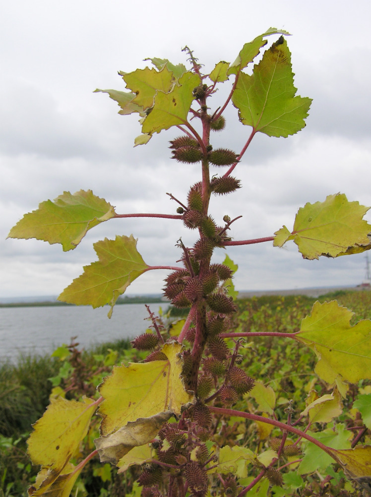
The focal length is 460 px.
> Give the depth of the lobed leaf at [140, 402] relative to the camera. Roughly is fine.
28 centimetres.
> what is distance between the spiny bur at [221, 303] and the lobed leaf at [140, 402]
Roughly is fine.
10 centimetres.
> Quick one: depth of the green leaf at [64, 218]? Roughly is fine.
34 centimetres.
